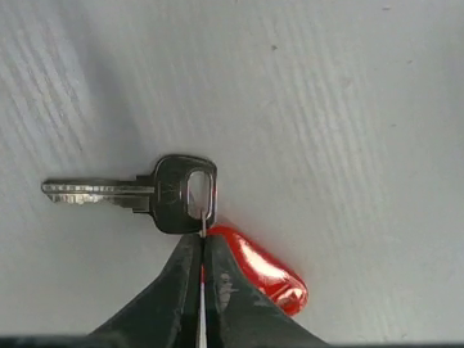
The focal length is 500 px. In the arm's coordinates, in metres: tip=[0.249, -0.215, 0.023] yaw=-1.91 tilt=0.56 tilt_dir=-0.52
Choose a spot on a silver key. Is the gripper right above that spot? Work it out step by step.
Silver key: at (129, 191)
Going straight down, the gripper lands at: (197, 229)
Offset right in the image: about -0.021 m
Offset up in the image: about 0.014 m
Image right, in the arm's axes = (cos(yaw), sin(yaw)) = (cos(-1.91), sin(-1.91)) = (-0.333, -0.943)
Image up, in the arm's axes = (-sin(yaw), cos(yaw)) = (0.943, -0.333)
Move = offset right * image right + offset up * image up = -0.021 * (-0.333, -0.943) + 0.014 * (0.943, -0.333) = (0.020, 0.015) m
Goal = tip + move = (0.249, -0.215) + (0.020, 0.015) = (0.269, -0.200) m
Distance to move = sqrt(0.020^2 + 0.015^2) = 0.025 m
Lined up (within 0.02 m)? 0.025 >= 0.02, so no
